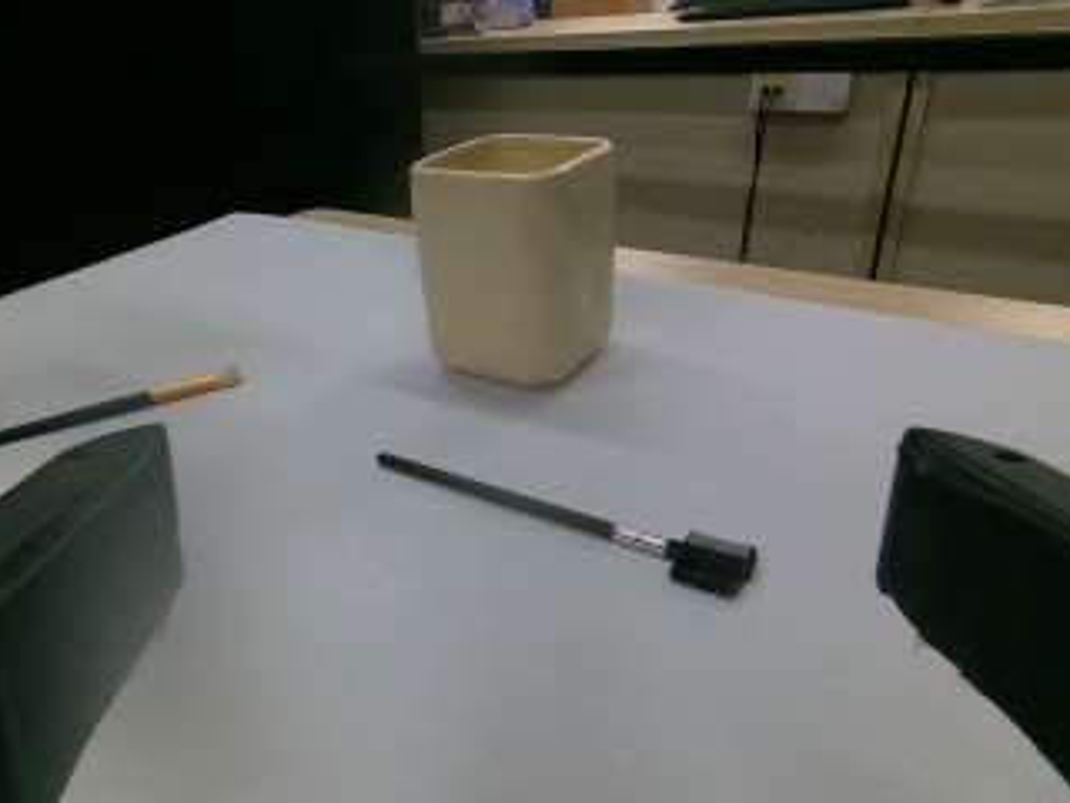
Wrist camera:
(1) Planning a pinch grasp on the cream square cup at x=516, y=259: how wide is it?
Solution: 3.8 inches
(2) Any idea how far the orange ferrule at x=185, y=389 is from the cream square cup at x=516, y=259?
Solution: 7.8 inches
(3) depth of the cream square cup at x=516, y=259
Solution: 13.0 inches
